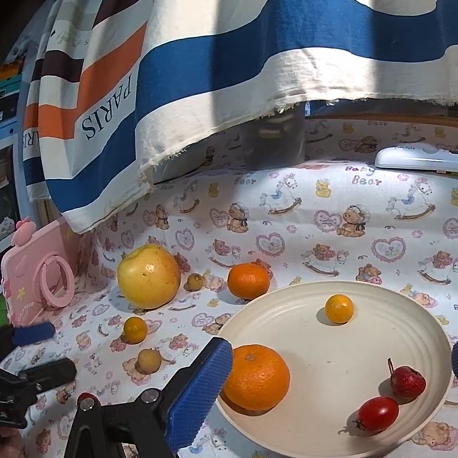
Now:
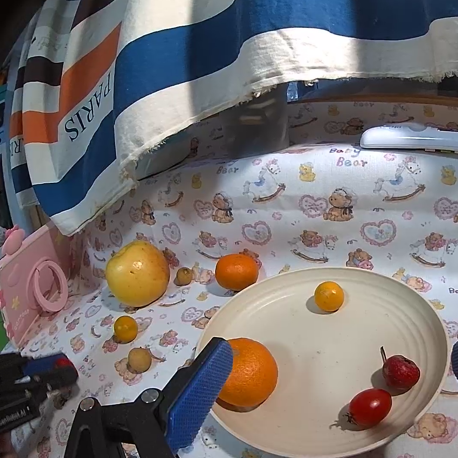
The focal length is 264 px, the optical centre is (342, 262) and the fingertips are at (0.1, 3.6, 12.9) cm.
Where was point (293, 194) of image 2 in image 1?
[308, 208]
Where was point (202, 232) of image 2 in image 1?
[216, 240]
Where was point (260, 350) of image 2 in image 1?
[274, 357]
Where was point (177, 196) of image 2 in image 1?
[193, 203]
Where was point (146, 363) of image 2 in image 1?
[155, 364]
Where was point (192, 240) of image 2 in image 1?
[206, 247]
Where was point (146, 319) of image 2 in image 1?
[156, 322]
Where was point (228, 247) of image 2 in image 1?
[241, 256]
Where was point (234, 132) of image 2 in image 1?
[252, 144]
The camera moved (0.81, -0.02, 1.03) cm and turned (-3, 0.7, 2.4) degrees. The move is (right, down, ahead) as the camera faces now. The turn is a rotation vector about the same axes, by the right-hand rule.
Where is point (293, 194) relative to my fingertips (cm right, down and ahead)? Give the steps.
Match in image 1: (308, 208)
Lens distortion: small
With the camera's turn undone = (308, 208) rotated by (3, -0.7, -2.4) degrees = (302, 195)
Parallax in x = 302 − 293 = 9 px, too small to triangulate
Estimated depth ≈ 24.7 cm
Right of the camera ≈ -4.8 cm
Down from the camera ≈ -6.7 cm
From the fingertips = (right, down, depth) − fingertips = (-4.8, -6.7, 24.7) − (0.1, 3.6, 12.9) = (-4.9, -10.3, 11.8) cm
Would closing now pinch that exact spot? no
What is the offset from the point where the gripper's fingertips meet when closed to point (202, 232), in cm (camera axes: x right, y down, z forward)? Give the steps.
Match in image 1: (216, 240)
Lens distortion: too large to triangulate
Estimated depth ≈ 28.6 cm
Right of the camera ≈ -17.0 cm
Down from the camera ≈ -3.7 cm
From the fingertips = (right, down, depth) − fingertips = (-17.0, -3.7, 28.6) − (0.1, 3.6, 12.9) = (-17.1, -7.3, 15.7) cm
Would closing now pinch that exact spot? no
